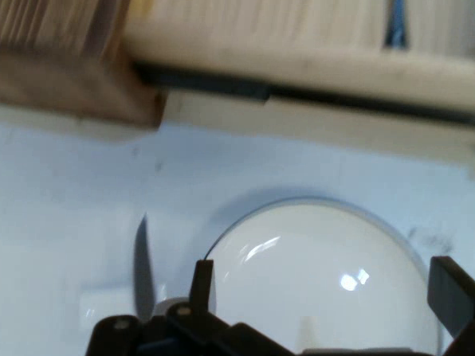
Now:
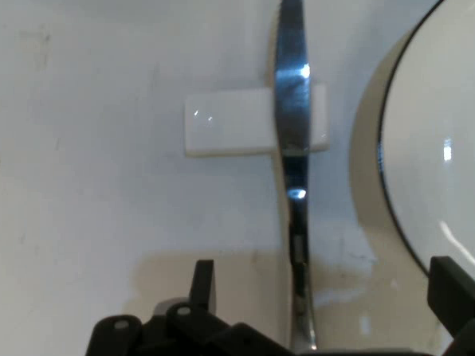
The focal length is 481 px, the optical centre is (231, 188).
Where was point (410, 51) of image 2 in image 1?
hidden
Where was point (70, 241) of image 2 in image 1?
out of view
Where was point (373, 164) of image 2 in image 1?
hidden
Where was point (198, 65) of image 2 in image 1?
[90, 271]
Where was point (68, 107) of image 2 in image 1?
[3, 305]
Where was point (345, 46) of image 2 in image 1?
[180, 255]
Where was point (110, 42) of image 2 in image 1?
[32, 259]
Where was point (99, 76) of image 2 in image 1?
[24, 282]
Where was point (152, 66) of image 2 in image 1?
[60, 274]
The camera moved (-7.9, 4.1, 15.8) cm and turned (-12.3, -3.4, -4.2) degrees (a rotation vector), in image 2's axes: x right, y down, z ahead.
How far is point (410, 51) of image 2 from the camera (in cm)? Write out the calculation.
In image 1: hidden, so can't triangulate
Depth ≈ 21.5 cm
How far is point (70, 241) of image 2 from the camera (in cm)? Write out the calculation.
In image 1: out of view, so can't triangulate
Depth ≈ 26.9 cm
